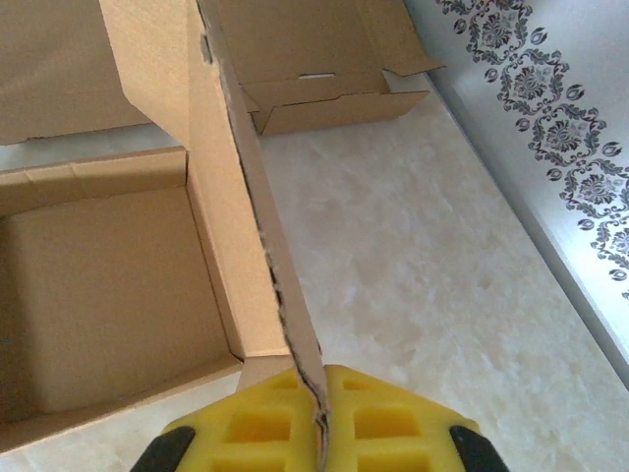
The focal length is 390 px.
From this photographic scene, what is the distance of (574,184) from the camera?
0.38 m

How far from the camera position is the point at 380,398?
0.240 ft

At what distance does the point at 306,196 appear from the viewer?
1.113ft

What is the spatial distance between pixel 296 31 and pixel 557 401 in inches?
17.45

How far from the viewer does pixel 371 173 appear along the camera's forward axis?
366mm

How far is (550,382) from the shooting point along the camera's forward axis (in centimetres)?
37.8

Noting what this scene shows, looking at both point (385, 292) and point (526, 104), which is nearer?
point (385, 292)

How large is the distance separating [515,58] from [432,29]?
9.9cm

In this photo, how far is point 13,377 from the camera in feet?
0.78

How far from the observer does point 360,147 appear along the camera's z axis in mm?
370

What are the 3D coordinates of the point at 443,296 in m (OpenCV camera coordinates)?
(0.121, 0.053, 0.361)

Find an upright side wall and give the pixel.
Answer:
(251, 197)

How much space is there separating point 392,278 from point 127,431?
23.5 cm

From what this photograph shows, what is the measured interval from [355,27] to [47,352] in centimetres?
39.5

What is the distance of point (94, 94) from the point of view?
301 mm

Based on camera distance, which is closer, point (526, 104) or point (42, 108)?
point (42, 108)

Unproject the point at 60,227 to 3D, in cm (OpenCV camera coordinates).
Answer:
(-17.5, -0.9, 26.4)

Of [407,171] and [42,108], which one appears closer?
[42,108]
